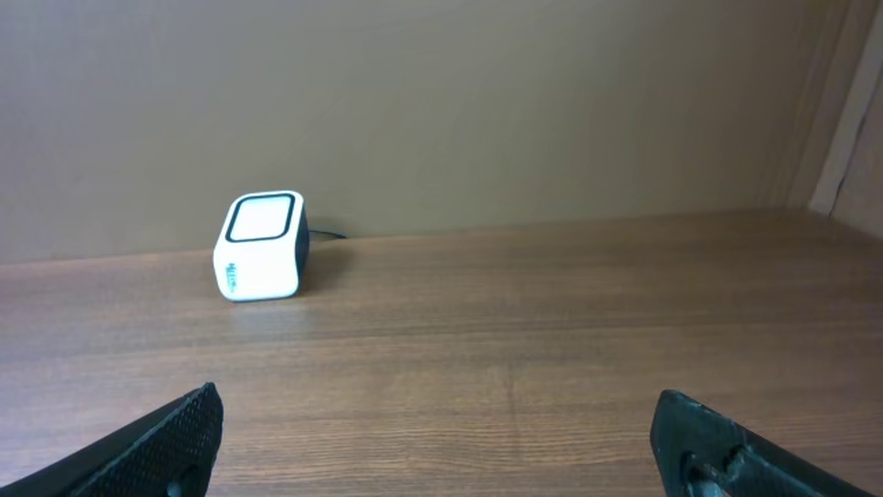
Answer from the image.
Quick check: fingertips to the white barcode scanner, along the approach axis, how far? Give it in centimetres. 37.2
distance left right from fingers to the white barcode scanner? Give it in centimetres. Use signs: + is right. -19.4
